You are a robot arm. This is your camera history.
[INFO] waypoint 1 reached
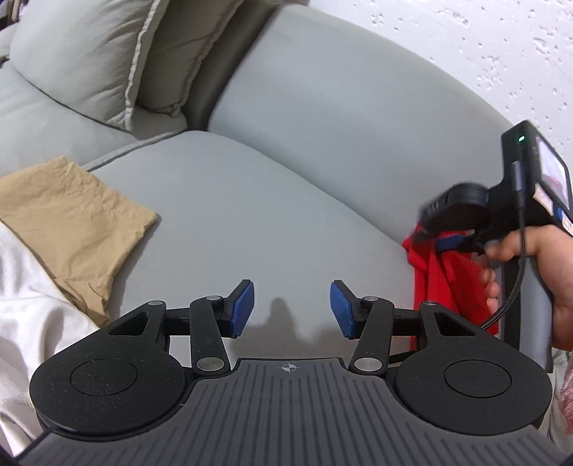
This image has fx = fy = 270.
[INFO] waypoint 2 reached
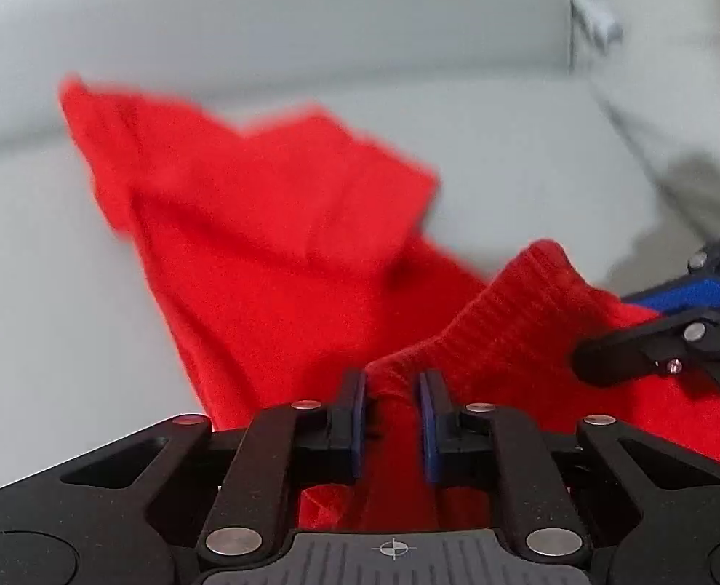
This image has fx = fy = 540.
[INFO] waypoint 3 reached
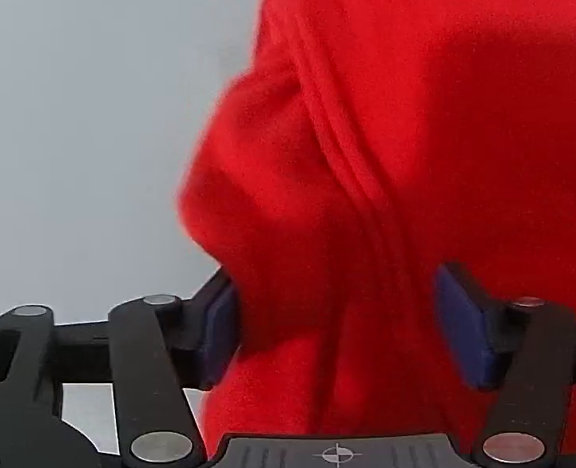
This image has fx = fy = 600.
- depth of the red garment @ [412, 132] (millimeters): 166
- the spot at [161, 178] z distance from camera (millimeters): 238
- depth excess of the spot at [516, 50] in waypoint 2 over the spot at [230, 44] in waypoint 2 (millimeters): 72
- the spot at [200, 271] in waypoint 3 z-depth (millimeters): 218
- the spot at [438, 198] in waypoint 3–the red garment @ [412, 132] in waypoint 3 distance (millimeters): 21
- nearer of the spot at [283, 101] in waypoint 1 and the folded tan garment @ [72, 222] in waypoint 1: folded tan garment @ [72, 222] in waypoint 1
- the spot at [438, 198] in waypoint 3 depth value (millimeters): 161
